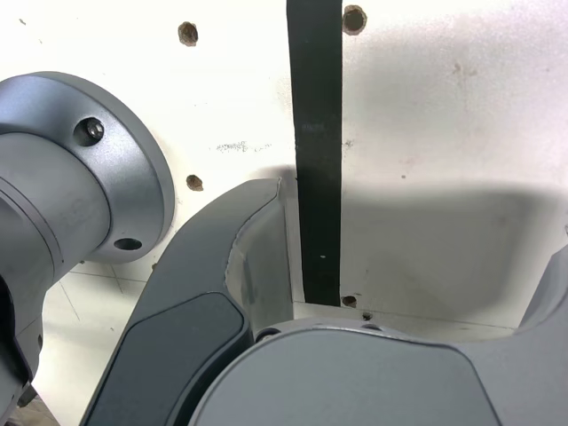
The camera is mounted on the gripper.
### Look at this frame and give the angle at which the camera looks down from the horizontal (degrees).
56 degrees

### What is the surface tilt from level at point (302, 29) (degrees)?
1 degree

